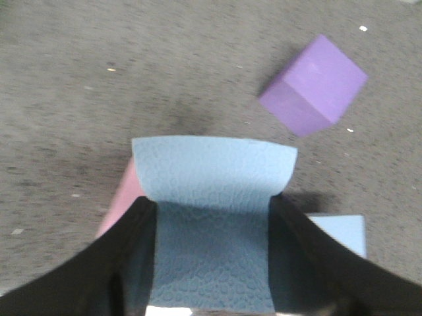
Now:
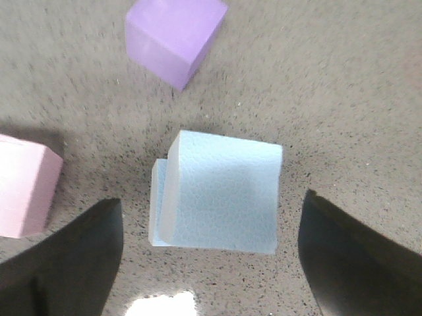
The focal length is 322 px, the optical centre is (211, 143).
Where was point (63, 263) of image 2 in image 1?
on the gripper
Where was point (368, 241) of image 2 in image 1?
on the gripper
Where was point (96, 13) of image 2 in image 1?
[235, 61]
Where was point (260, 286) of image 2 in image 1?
out of view
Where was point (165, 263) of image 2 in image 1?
hidden
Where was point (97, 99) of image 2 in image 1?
[230, 137]
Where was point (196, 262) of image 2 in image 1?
hidden
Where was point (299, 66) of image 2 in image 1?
[401, 125]
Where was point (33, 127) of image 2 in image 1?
hidden
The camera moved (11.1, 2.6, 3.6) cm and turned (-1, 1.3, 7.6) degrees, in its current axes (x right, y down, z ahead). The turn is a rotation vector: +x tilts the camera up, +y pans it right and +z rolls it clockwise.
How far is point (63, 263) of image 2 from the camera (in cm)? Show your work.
Match in image 1: it moves with the camera, so can't triangulate
Depth: about 7.3 cm
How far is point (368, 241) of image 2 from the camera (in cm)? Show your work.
Match in image 1: it moves with the camera, so can't triangulate
Depth: about 8.0 cm
